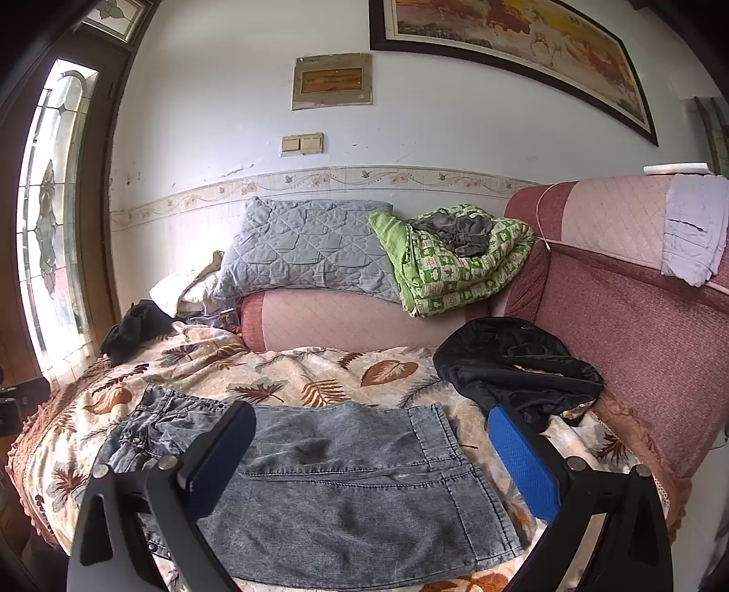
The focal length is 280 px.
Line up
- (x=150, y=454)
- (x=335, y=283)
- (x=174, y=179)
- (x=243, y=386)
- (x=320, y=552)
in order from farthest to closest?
(x=174, y=179) → (x=335, y=283) → (x=243, y=386) → (x=150, y=454) → (x=320, y=552)

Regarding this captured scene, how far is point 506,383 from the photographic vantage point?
54.1cm

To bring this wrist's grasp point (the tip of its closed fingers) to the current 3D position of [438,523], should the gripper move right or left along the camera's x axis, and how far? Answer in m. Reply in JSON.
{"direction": "right", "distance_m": 0.085}

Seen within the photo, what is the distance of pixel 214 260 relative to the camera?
912 millimetres

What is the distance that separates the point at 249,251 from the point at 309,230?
0.666 feet

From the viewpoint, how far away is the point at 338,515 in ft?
0.946

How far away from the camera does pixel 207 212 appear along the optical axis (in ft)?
3.281

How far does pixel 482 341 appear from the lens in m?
0.721

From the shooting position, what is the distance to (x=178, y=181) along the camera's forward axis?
94.5cm

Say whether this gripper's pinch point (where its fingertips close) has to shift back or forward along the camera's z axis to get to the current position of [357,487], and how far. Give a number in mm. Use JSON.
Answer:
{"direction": "forward", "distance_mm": 220}

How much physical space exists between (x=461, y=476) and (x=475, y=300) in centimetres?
55.7

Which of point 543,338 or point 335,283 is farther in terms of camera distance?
point 335,283

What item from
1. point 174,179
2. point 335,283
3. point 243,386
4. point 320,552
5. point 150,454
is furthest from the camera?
point 174,179

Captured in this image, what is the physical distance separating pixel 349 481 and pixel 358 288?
22.35 inches

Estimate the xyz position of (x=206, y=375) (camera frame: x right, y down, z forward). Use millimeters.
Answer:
(-427, 141, 634)

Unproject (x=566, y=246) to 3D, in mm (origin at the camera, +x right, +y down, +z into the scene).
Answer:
(555, -211, 627)

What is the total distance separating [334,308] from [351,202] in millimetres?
399

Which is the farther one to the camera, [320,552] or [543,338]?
[543,338]

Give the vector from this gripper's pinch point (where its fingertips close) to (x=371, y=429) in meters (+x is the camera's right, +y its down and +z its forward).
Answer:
(0.001, 0.148, 0.323)

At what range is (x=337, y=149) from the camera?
0.947 meters

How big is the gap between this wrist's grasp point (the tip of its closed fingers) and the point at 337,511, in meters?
0.269

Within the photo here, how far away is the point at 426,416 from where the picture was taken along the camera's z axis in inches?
19.74

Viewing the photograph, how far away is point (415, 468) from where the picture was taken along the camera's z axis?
380 millimetres

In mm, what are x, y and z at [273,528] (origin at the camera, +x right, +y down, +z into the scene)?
(-118, 253, 258)

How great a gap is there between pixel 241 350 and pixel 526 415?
2.587ft

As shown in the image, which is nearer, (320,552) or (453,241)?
(320,552)

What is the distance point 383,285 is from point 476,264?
0.898 ft
